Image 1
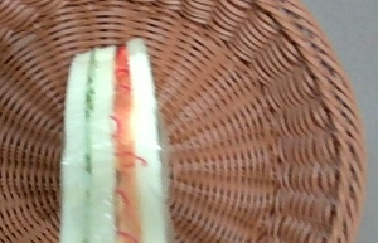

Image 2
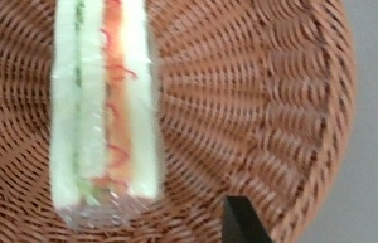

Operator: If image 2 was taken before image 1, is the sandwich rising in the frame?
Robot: no
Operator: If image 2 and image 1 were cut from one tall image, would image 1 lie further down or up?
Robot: up
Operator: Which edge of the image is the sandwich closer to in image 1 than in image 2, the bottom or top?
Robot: bottom
